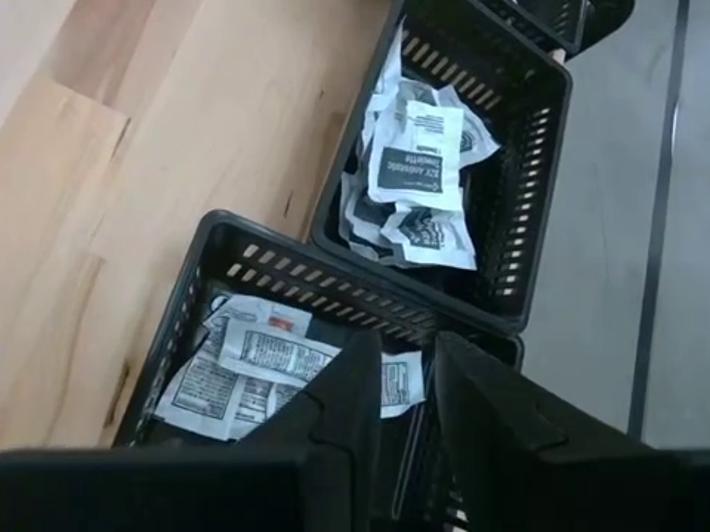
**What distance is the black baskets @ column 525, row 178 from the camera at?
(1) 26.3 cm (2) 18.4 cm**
1

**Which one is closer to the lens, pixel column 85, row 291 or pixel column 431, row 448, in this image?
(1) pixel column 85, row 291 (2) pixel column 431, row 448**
1

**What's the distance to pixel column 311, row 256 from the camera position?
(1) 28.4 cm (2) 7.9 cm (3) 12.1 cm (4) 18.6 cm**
4

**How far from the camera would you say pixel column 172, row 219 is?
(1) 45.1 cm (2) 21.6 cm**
2

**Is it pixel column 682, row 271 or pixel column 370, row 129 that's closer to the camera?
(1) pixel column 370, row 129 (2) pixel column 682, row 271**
1

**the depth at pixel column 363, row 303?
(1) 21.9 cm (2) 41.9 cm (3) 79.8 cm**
1

